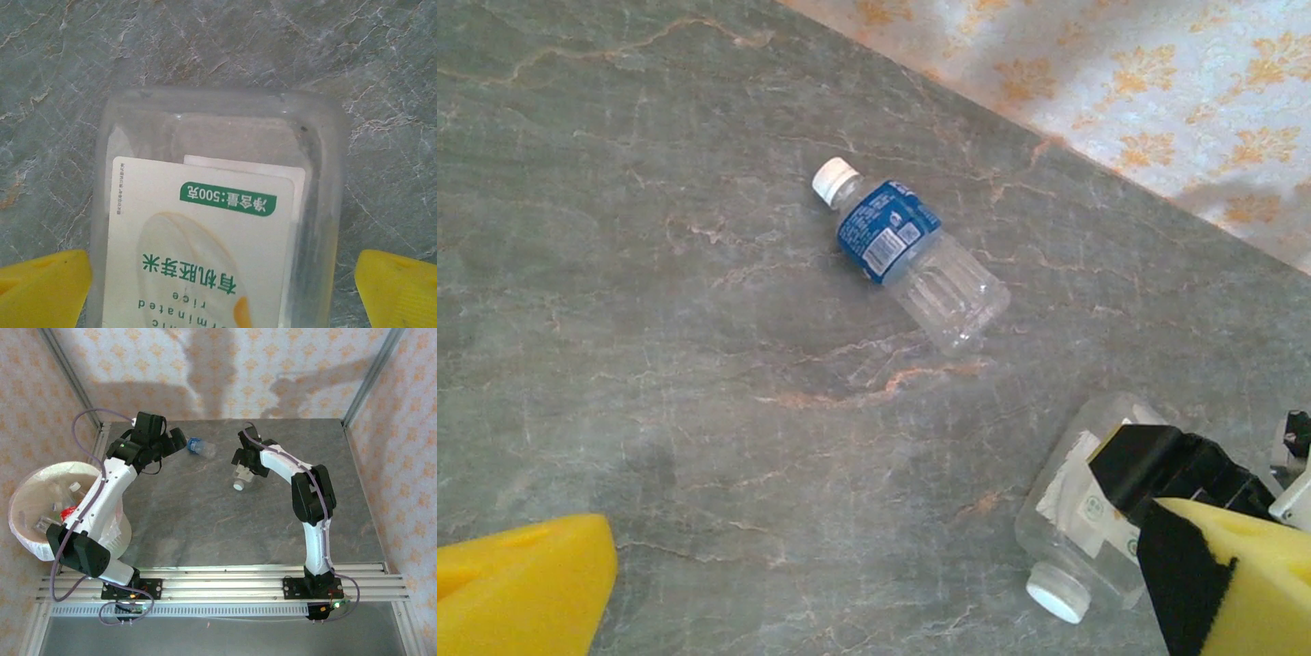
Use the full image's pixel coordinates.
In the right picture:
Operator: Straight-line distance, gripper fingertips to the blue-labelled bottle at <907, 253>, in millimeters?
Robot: Measured at the fingertips, my distance to the blue-labelled bottle at <907, 253> is 274mm.
